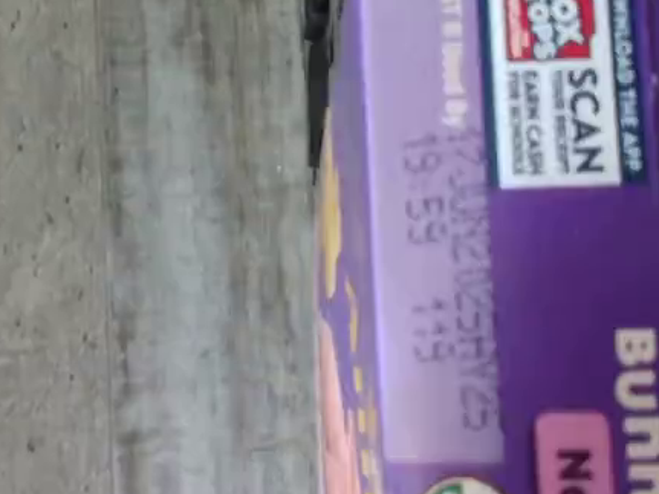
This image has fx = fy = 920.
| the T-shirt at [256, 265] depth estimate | not in the image |
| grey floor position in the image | [42, 207] |
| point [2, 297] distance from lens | 36.4 centimetres |
